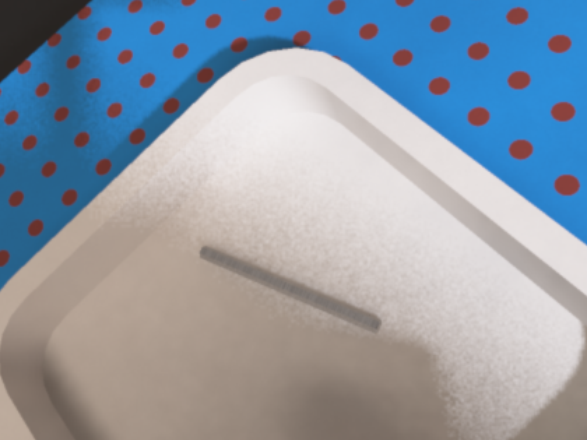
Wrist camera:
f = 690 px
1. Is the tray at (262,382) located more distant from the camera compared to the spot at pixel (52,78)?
no
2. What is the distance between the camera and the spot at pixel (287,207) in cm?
18.1 centimetres
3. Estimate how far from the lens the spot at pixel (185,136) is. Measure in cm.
17.5 centimetres
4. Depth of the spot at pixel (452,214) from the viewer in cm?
16.8 centimetres
